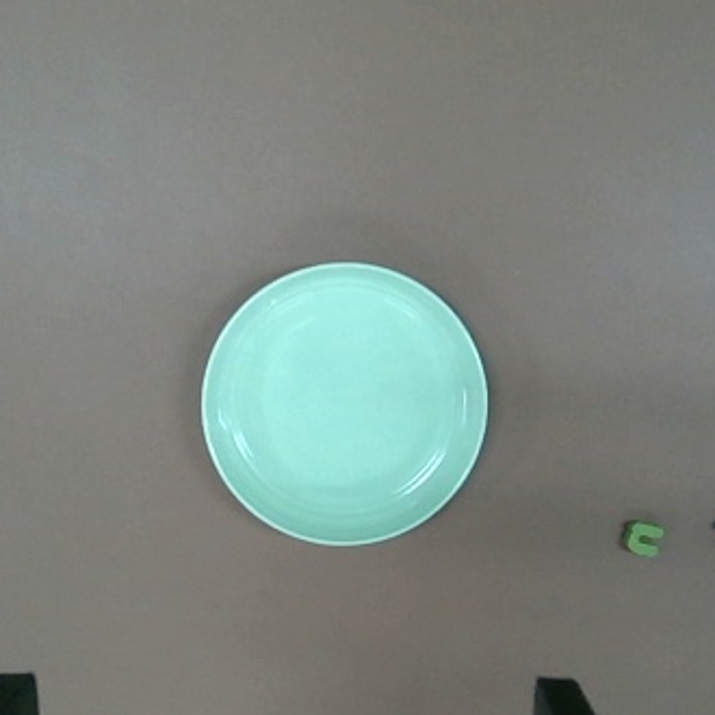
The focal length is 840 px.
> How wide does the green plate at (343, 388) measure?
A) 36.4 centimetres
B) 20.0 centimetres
B
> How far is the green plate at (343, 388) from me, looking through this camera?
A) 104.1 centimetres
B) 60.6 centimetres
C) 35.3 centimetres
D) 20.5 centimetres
B
